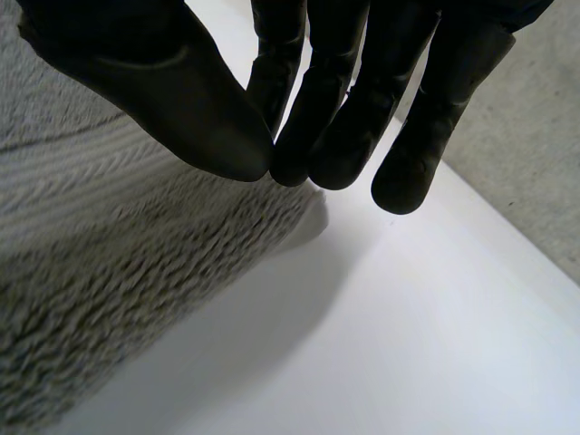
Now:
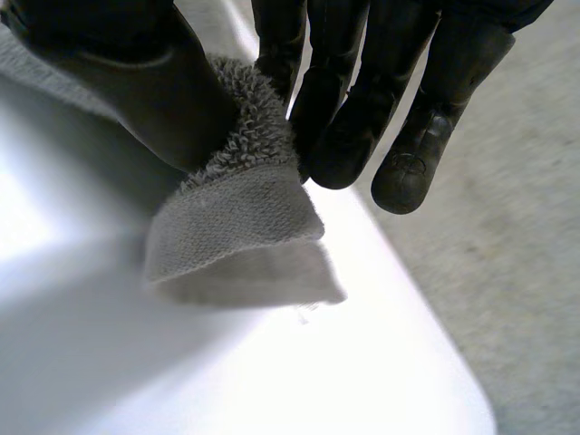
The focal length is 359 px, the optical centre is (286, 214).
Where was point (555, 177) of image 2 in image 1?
out of view
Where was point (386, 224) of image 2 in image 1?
[457, 159]
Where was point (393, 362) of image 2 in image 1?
[537, 325]
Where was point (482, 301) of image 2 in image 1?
out of view
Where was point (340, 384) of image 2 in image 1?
[487, 369]
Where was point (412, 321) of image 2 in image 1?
[531, 268]
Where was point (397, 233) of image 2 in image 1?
[474, 167]
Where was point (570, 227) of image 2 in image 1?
out of view
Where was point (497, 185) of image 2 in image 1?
out of view
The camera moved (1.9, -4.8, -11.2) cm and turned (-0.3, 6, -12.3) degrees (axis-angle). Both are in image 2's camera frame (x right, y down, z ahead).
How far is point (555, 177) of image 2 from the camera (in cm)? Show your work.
Match in image 1: out of view, so can't triangulate
Estimated depth ≈ 49.0 cm
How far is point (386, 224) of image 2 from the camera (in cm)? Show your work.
Match in image 1: (457, 159)
Lens distortion: small
Without the rotation = (457, 159) rotated by (0.3, -6, 12.3) degrees = (421, 192)
Disparity in x = 421 − 386 = 35 px
Pixels from centre = 421 − 286 = 135 px
Depth = (focal length × move right − pixels from centre × move ahead) / disparity = (359 × 1.9 − 135 × (-11.2)) / 35 = (682.1 − (-1512)) / 35 = 2194.1 / 35 = 62.7 cm
